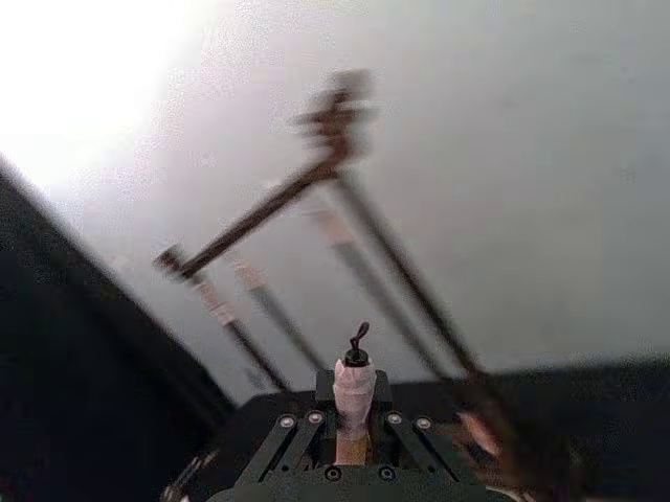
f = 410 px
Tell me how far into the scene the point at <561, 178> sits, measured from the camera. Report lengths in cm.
35.1

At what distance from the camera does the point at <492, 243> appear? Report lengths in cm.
42.3

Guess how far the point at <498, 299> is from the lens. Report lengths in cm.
46.0

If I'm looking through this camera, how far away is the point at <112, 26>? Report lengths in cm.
53.6

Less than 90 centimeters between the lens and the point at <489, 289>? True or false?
true

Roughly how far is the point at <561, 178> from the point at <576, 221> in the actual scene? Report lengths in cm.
4.4

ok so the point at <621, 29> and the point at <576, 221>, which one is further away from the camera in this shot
point at <576, 221>

